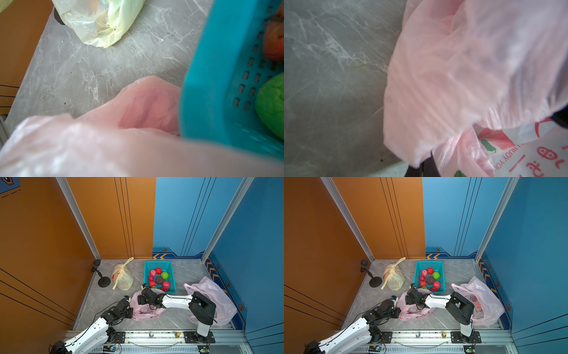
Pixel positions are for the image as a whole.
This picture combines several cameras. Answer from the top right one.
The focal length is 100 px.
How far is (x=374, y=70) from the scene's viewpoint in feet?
0.385

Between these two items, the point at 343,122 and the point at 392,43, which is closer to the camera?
the point at 343,122

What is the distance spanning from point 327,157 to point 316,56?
0.313ft

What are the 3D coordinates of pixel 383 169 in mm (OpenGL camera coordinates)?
(-46, -89, -113)

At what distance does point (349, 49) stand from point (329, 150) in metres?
0.100

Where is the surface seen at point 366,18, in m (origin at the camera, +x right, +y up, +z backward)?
(-0.067, 0.076, -0.118)

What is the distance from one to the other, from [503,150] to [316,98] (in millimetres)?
207

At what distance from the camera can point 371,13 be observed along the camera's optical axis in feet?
0.395

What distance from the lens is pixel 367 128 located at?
0.363 feet

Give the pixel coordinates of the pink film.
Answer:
(453,76)

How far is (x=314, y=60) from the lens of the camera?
0.099 metres

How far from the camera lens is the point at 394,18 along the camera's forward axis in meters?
0.129

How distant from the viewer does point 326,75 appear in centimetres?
10.2

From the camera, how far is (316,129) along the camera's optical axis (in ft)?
0.316

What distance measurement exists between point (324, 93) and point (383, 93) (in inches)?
2.16

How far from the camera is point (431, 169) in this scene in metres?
0.060
